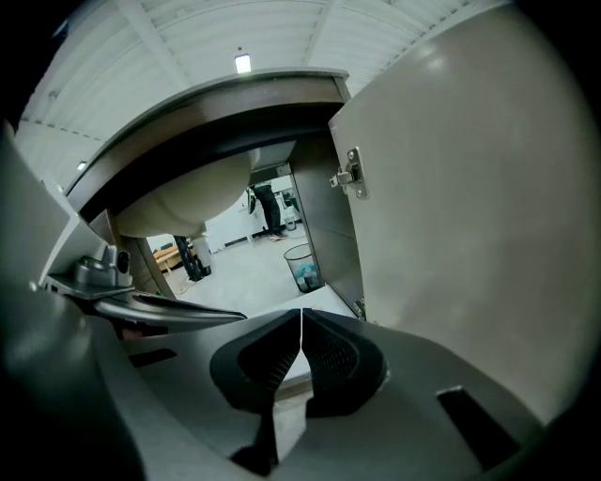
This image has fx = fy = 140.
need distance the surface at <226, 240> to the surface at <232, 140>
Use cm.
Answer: Approximately 355.8 centimeters.
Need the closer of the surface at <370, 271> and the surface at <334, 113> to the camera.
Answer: The surface at <334, 113>.
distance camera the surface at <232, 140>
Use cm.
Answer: Approximately 13.0 centimeters.
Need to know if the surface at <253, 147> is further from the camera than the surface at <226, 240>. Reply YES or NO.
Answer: NO.
